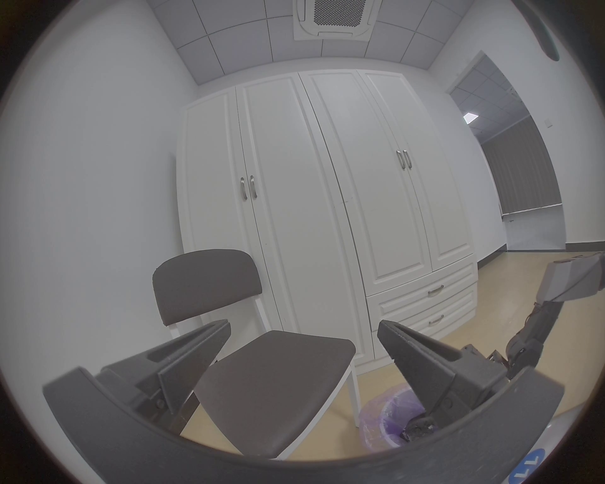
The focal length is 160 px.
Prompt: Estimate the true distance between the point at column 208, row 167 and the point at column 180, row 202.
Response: The straight-line distance between the point at column 208, row 167 and the point at column 180, row 202 is 0.230 m.

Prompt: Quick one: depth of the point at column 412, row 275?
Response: The distance from the camera to the point at column 412, row 275 is 0.701 m.

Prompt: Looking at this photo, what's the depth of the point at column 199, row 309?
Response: In camera coordinates, the point at column 199, row 309 has a depth of 0.439 m.

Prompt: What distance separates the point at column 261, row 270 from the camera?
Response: By my estimate, the point at column 261, row 270 is 0.696 m from the camera.

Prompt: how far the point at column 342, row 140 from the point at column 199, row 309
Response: The distance from the point at column 342, row 140 to the point at column 199, row 309 is 0.925 m.

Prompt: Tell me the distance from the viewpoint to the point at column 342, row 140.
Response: The camera depth at the point at column 342, row 140 is 0.718 m.

